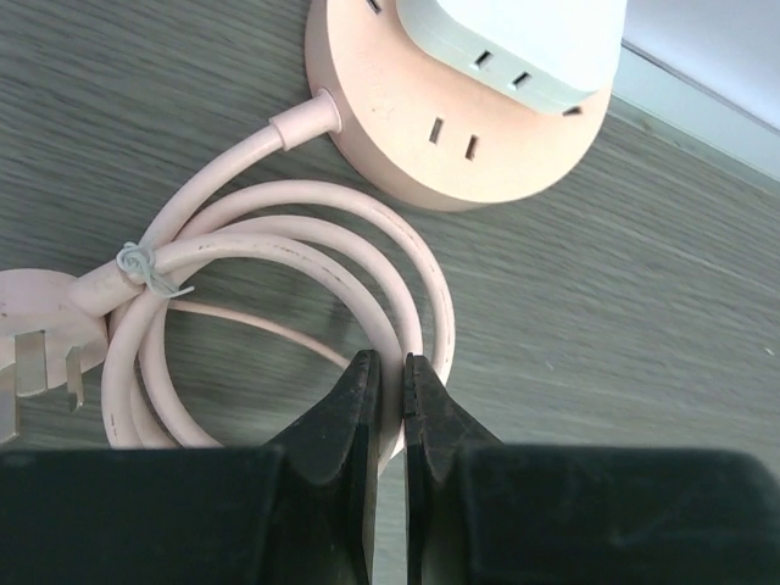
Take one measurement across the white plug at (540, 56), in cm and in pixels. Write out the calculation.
True size ≈ 5.4 cm
Opposite edges: (433, 56), (618, 56)
Size in pixels = 618 - 433 = 185 px
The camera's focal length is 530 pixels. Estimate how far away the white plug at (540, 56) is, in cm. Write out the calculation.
Distance from the camera = focal length · true size / size in pixels = 530 · 5.4 / 185 = 15.5 cm
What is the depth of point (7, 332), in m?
0.126
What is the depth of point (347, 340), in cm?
18.9
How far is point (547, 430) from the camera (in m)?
0.225
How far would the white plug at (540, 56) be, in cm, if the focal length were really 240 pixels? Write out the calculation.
Distance from the camera = focal length · true size / size in pixels = 240 · 5.4 / 185 = 7.0 cm
